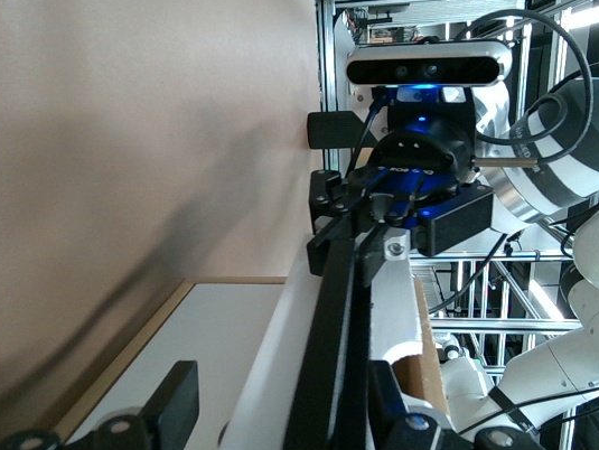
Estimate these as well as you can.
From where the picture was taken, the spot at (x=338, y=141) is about 109.2 centimetres away.
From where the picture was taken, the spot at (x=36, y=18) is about 22.7 centimetres away.
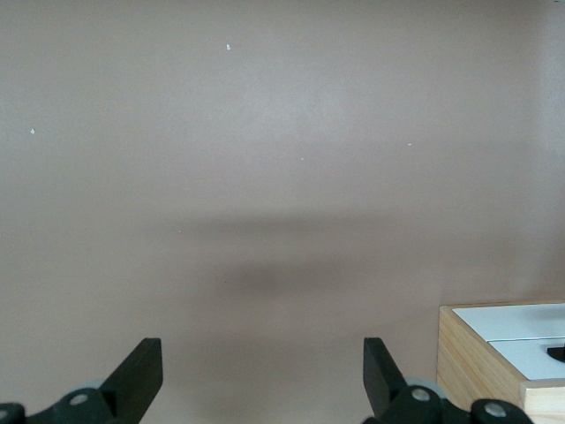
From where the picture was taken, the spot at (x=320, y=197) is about 52.9 centimetres away.
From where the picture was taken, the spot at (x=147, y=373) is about 13.7 centimetres away.
